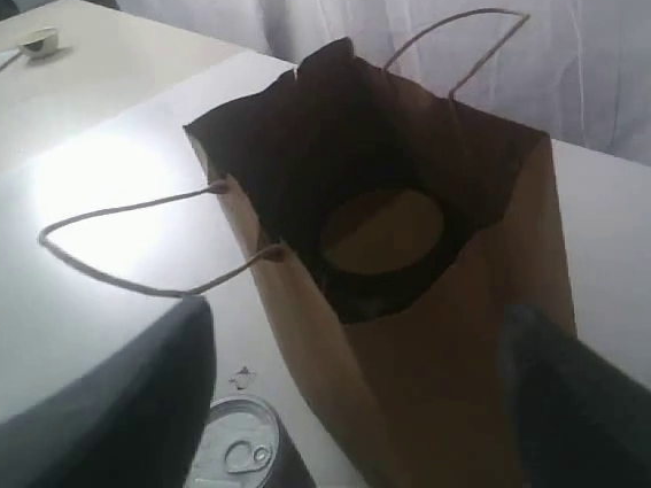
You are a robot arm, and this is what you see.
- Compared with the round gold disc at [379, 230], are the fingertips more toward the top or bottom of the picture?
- bottom
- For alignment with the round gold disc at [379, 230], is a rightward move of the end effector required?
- yes
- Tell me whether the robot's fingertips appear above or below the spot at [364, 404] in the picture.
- above
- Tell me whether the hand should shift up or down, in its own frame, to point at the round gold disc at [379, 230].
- down
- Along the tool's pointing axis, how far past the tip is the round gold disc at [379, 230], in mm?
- approximately 274 millimetres
